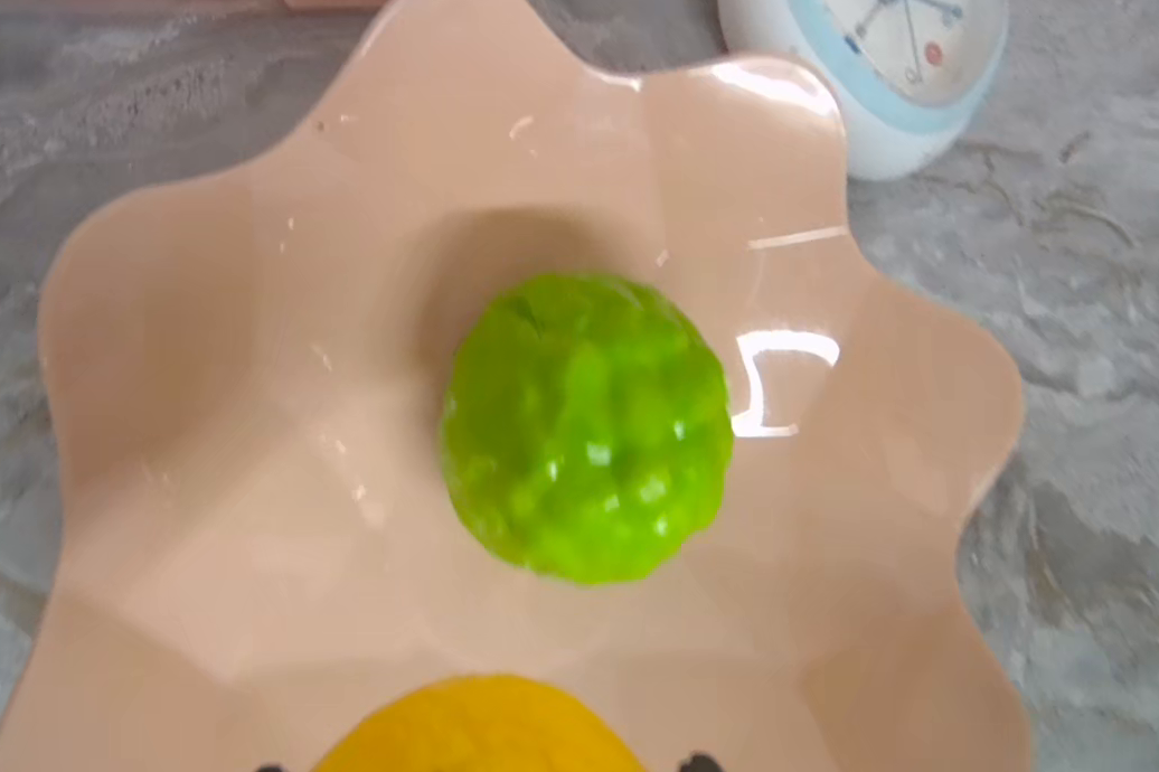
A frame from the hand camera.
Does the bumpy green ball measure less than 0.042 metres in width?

no

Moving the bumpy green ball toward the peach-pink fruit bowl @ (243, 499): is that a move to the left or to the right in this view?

left

